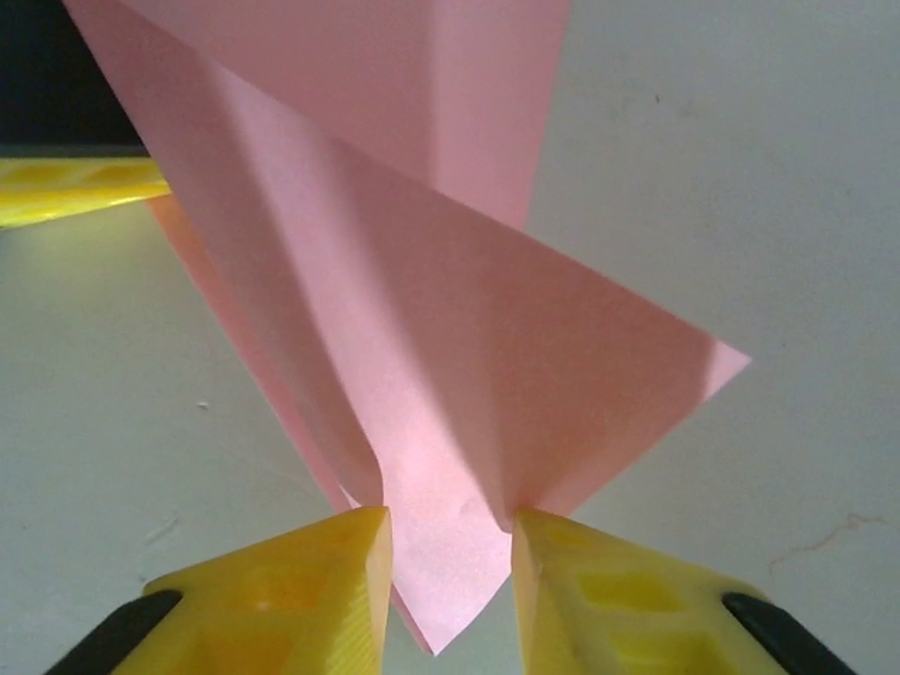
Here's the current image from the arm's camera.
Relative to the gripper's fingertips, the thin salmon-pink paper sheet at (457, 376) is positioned 0 inches to the right, 1 inch up and 1 inch forward.
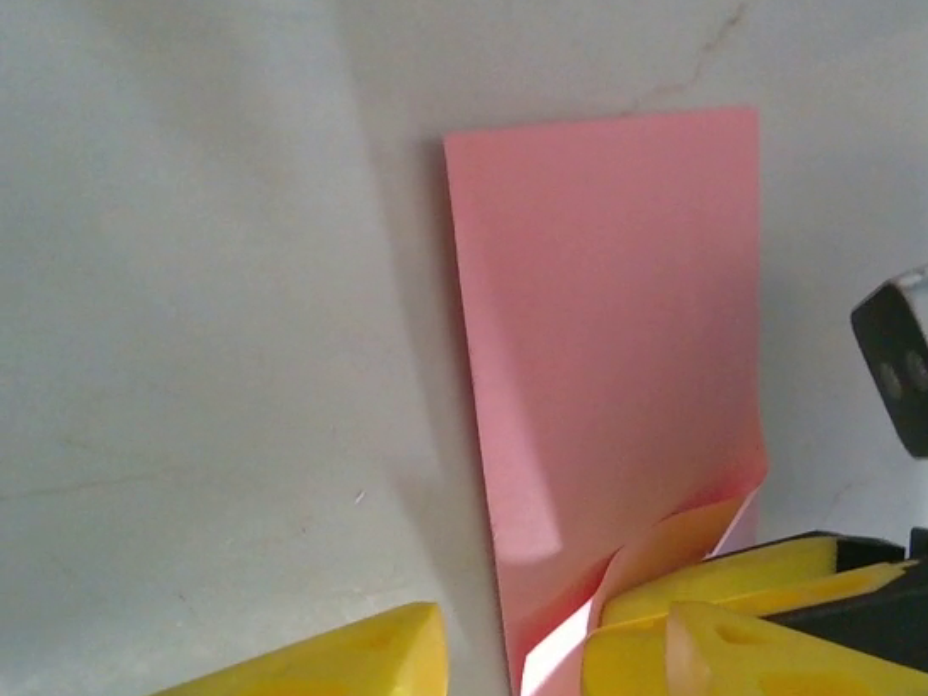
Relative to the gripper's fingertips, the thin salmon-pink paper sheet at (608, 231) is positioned 0 inches to the right, 2 inches up and 3 inches forward.
